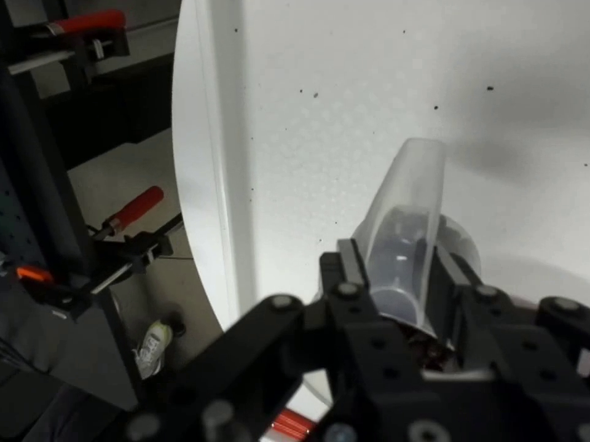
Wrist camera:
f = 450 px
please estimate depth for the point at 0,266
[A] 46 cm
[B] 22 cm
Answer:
[A] 46 cm
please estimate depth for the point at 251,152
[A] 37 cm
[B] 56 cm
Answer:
[A] 37 cm
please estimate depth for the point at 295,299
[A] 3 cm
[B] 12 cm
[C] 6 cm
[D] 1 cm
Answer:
[B] 12 cm
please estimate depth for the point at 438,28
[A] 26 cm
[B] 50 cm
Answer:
[A] 26 cm
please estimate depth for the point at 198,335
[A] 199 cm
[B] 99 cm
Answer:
[A] 199 cm
